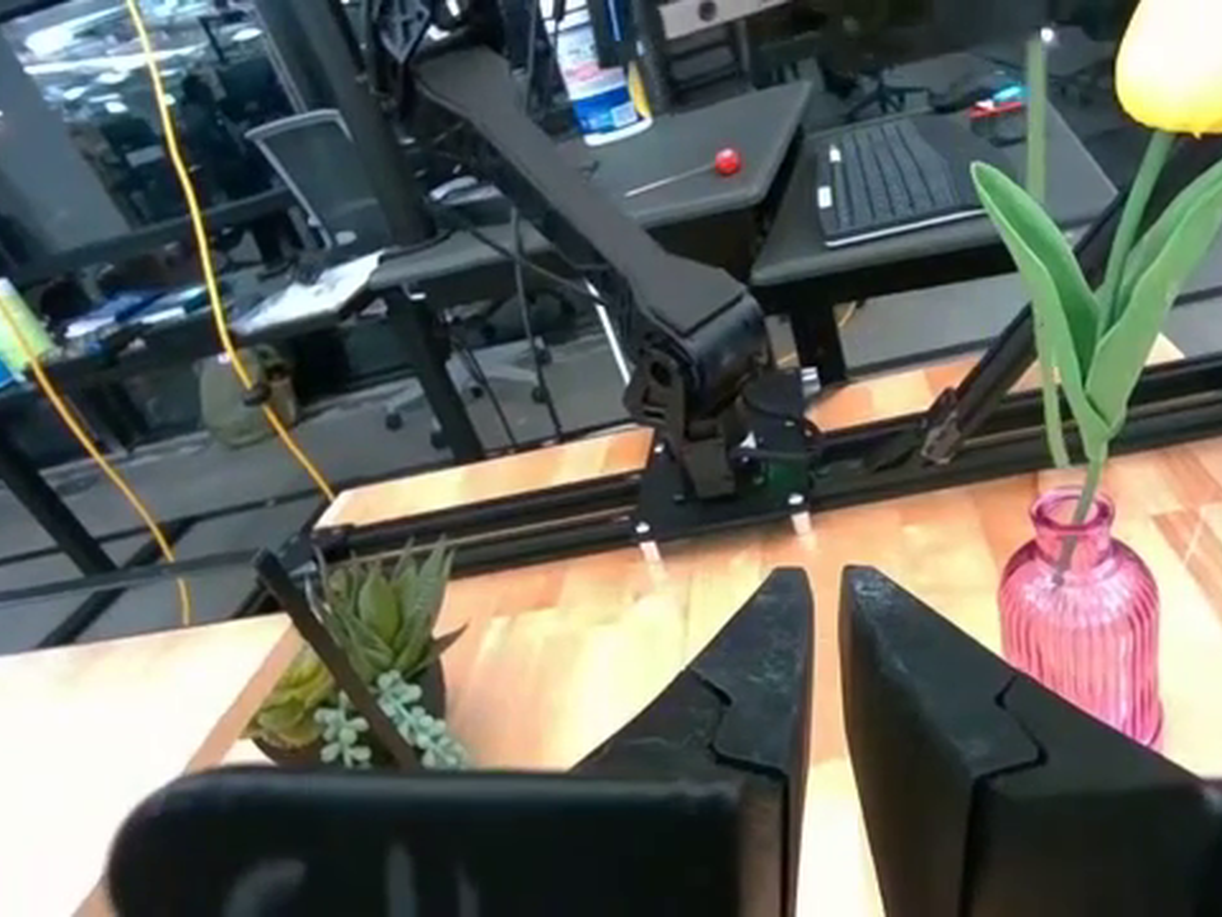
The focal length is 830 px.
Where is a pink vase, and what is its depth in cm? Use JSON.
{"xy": [1080, 612], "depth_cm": 31.3}
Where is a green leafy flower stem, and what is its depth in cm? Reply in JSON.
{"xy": [1098, 340], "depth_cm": 23.0}
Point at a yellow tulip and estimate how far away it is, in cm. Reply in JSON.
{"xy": [1210, 54], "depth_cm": 16.9}
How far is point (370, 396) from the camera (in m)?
3.435
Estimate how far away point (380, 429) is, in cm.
311.5
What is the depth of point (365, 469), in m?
2.836
